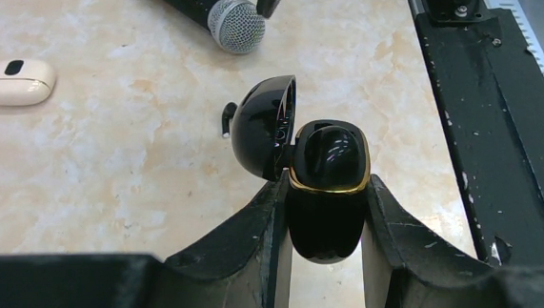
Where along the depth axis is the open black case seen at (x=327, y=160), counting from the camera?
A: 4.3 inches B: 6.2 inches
A
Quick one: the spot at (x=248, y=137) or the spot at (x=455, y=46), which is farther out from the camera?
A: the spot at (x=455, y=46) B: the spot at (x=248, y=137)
A
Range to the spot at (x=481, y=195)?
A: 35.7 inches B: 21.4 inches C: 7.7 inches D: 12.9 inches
D
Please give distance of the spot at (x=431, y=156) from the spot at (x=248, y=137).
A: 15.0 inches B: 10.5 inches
B
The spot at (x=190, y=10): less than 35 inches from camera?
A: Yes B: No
A
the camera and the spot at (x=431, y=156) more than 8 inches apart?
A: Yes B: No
A
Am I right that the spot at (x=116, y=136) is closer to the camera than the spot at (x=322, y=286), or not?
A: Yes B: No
B
